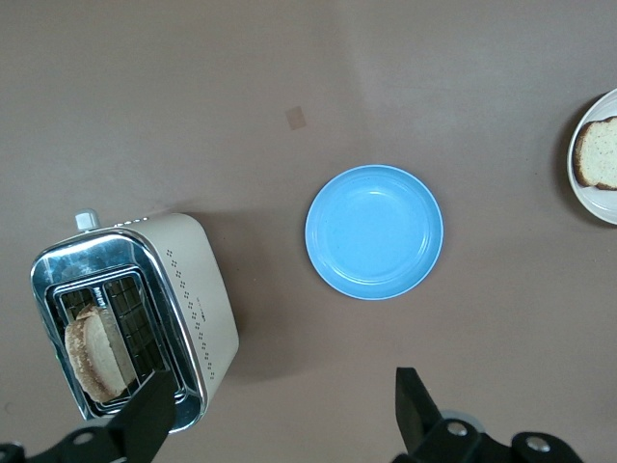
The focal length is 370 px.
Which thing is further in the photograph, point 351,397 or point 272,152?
point 351,397

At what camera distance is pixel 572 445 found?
1.999 feet

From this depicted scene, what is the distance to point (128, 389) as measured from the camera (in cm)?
42.3

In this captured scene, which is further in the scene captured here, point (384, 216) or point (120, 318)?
point (384, 216)

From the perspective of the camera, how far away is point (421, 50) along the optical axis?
0.523 metres

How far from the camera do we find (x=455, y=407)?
0.608 meters

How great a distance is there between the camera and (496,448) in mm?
103

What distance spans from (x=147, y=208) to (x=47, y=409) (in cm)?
40.1

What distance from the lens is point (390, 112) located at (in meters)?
0.538

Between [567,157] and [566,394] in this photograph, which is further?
[566,394]

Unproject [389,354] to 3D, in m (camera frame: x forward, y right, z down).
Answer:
(0.597, 0.126, 0.190)

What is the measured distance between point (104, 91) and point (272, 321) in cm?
43.1

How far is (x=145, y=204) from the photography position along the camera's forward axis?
0.575 m

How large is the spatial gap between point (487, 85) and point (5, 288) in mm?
813

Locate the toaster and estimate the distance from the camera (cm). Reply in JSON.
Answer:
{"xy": [184, 290], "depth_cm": 43.6}

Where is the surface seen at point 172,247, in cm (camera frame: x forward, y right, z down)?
(44.2, -16.5, 1.4)

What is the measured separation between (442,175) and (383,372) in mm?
325

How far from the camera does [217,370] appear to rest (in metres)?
0.473
